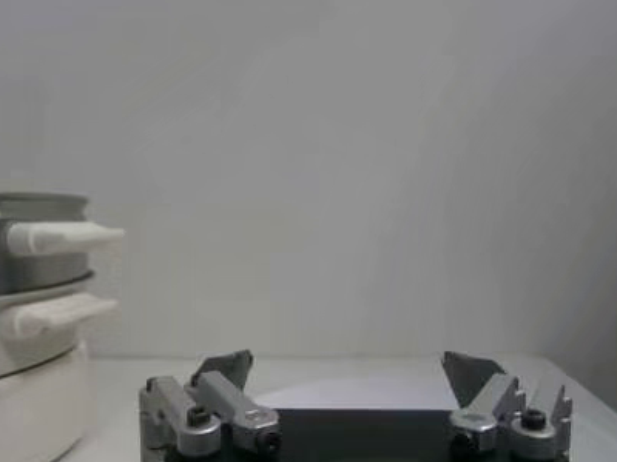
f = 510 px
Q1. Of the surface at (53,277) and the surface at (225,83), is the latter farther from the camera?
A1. yep

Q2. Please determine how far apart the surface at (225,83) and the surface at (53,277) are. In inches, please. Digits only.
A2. 15.8

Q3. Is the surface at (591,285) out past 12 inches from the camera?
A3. yep

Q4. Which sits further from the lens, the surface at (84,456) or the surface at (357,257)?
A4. surface at (357,257)

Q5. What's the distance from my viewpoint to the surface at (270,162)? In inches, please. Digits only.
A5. 27.7

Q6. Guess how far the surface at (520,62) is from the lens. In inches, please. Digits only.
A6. 26.6

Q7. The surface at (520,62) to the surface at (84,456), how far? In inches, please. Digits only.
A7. 26.9

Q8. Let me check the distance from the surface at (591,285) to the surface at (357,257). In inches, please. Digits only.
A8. 13.0

